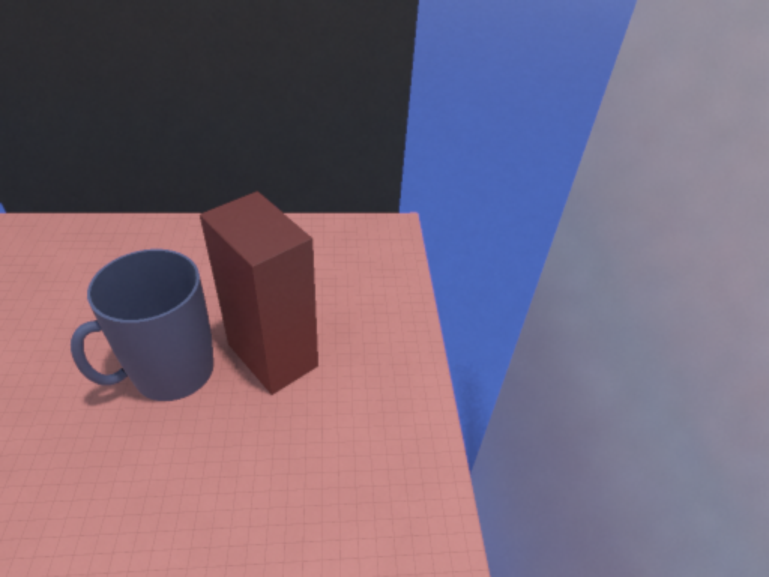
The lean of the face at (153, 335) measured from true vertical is 1°.
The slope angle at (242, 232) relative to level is 0°.
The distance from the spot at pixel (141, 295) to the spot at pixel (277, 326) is 149 millimetres.
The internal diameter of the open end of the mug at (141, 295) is 86 millimetres.
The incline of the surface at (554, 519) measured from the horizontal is 90°.
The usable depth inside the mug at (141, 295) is 118 millimetres.
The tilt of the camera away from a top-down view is 46°.
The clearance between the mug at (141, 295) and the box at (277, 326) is 13 millimetres.
